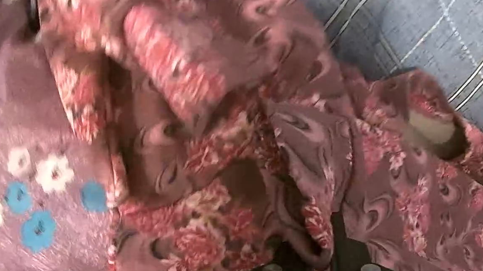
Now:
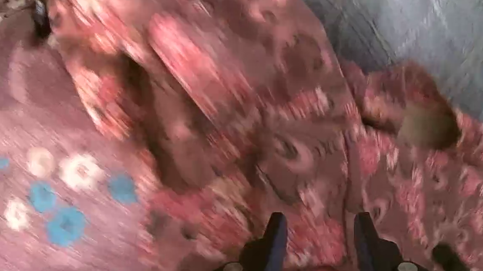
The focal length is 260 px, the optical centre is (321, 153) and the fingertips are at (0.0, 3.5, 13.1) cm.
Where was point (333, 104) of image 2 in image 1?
[329, 112]
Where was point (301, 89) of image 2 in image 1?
[296, 94]
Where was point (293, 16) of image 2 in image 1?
[290, 16]
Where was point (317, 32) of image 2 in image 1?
[316, 34]
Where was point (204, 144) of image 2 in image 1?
[181, 151]
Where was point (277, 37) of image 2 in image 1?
[272, 38]
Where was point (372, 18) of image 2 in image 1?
[377, 22]
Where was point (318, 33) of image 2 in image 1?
[318, 35]
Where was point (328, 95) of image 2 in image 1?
[325, 102]
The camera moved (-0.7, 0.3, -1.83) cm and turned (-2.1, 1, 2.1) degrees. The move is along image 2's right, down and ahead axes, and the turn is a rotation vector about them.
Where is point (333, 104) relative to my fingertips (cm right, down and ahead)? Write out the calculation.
Match in image 1: (329, 112)
Lens distortion: small
With the camera's turn undone = (329, 112) rotated by (2.1, -1, -2.1) degrees = (323, 102)
Parallax in x = 323 − 333 = -10 px
Pixels from centre = 323 − 321 = 2 px
Depth = (focal length × move right − pixels from centre × move ahead) / parallax = (260 × (-0.7) − 2 × (-1.83)) / (-10) = (-182 − (-3.66)) / (-10) = -178.34 / (-10) = 17.8 cm
Right of the camera = (x − centre x) × depth / focal length = (333 − 321) × 17.8 / 260 = 0.8 cm
Down from the camera = (y − centre y) × depth / focal length = (104 − 153) × 17.8 / 260 = -3.4 cm
Offset = (right, down, depth) − fingertips = (0.8, -3.4, 17.8) − (0.0, 3.5, 13.1) = (0.8, -6.9, 4.7) cm
Between the fingers? no
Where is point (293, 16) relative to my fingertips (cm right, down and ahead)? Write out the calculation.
Match in image 1: (290, 16)
Lens distortion: large, but it mostly cancels out here
With the camera's turn undone = (290, 16) rotated by (2.1, -1, -2.1) degrees = (279, 5)
Parallax in x = 279 − 293 = -14 px
Pixels from centre = 279 − 321 = -42 px
Depth = (focal length × move right − pixels from centre × move ahead) / parallax = (260 × (-0.7) − (-42) × (-1.83)) / (-14) = (-182 − 76.86) / (-14) = -258.86 / (-14) = 18.5 cm
Right of the camera ≈ -2.3 cm
Down from the camera ≈ -10.9 cm
Offset = (right, down, depth) − fingertips = (-2.3, -10.9, 18.5) − (0.0, 3.5, 13.1) = (-2.3, -14.4, 5.4) cm
Between the fingers? no
